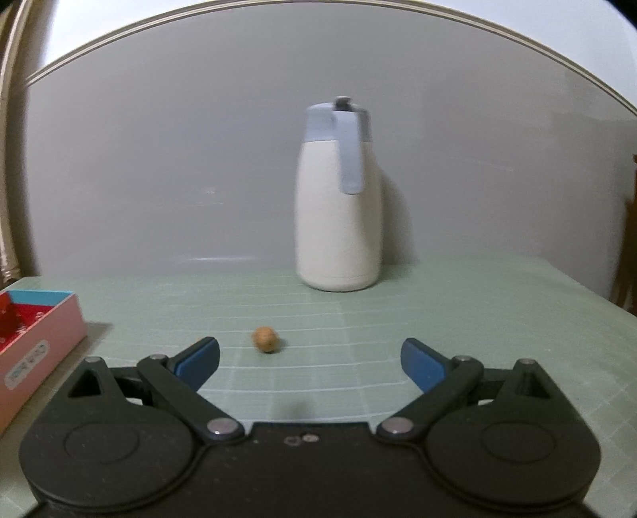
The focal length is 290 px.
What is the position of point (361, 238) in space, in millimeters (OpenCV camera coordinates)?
(68, -44, 408)

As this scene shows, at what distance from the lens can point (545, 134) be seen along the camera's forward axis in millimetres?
477

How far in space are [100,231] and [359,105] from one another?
59.4 centimetres

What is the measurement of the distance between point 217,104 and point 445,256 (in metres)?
0.530

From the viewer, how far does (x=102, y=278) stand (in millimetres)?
496

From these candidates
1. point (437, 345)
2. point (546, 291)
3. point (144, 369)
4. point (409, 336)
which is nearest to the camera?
point (144, 369)

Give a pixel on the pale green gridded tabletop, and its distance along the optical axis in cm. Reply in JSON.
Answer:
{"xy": [477, 318], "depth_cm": 33.7}

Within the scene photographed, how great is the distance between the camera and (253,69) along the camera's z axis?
1.473ft

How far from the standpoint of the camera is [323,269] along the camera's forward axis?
42.3cm

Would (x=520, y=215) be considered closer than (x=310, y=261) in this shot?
No

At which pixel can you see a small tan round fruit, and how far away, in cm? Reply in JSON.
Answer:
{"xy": [265, 339], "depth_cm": 28.2}

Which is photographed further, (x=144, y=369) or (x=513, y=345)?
(x=513, y=345)

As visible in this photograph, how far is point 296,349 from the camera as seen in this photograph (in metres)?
0.297

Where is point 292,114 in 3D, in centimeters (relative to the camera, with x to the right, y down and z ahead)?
(-3.6, -27.6, 47.7)

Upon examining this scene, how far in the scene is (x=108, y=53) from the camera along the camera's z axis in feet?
1.342

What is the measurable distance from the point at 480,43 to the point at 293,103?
0.444 metres

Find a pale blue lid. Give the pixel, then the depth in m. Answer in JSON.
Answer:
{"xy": [320, 125], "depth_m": 0.373}

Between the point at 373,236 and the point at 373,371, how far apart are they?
219mm

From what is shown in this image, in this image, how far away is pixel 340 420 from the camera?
202 millimetres

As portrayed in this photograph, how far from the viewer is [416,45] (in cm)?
43.3
